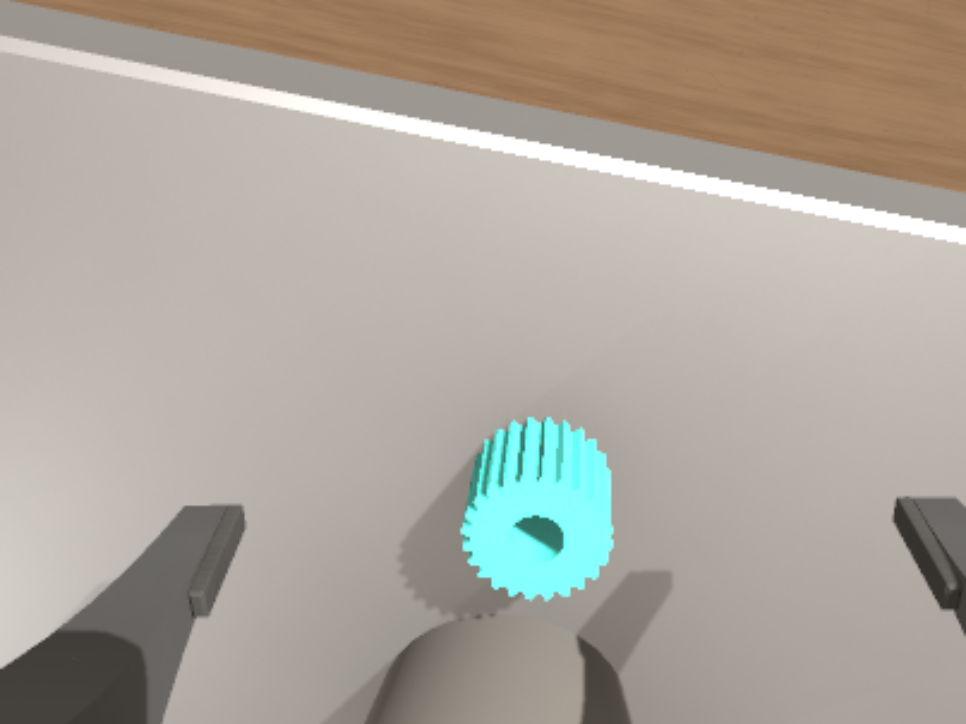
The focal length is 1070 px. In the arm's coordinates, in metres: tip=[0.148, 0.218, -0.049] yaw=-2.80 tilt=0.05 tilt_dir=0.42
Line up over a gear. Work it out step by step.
Gear: at (538, 485)
Where the gripper would land: (571, 363)
Error right in the picture ≈ -0.006 m
Error up in the picture ≈ -0.013 m
Picture right, in the arm's axes = (cos(yaw), sin(yaw)) = (cos(-2.80), sin(-2.80)) = (-0.942, -0.335)
Picture up, in the arm's axes = (-sin(yaw), cos(yaw)) = (0.335, -0.942)
Move = error right * picture right + error up * picture up = -0.006 * (-0.942, -0.335) + (-0.013) * (0.335, -0.942) = (0.001, 0.014) m
Target = tip + move = (0.148, 0.218) + (0.001, 0.014) = (0.149, 0.232) m
Length of the move = sqrt(0.001^2 + 0.014^2) = 0.014 m
Lined up to begin with (within 0.02 m)? 0.014 < 0.02, so yes
